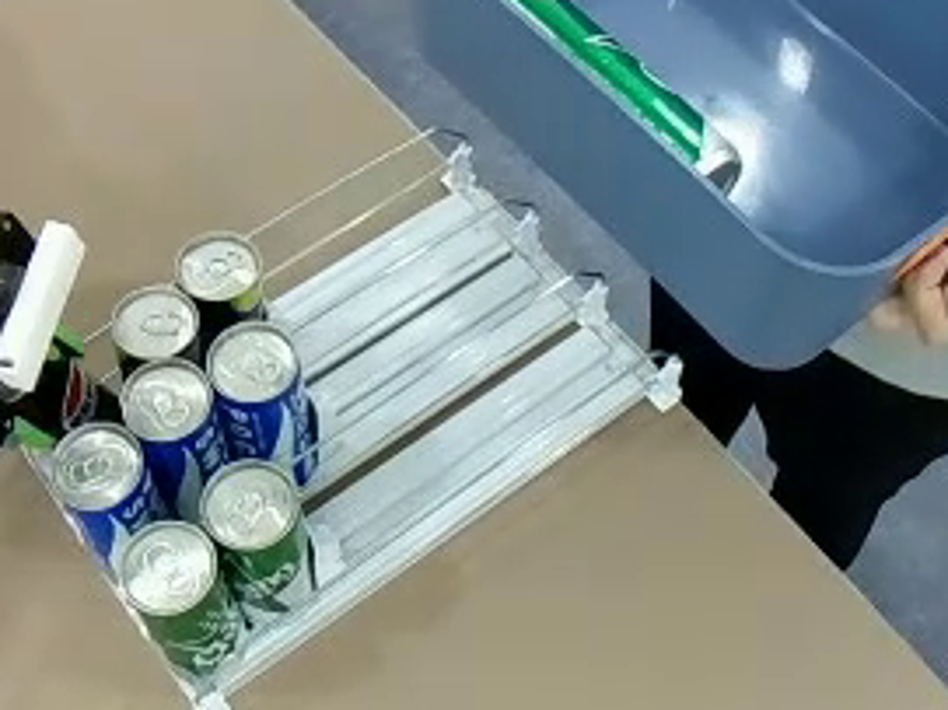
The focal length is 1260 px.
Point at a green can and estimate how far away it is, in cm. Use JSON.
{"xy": [246, 512], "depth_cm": 64.4}
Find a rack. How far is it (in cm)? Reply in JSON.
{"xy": [467, 358], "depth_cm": 85.2}
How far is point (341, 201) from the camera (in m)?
0.912
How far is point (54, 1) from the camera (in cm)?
99.7
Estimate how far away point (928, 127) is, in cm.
65.5
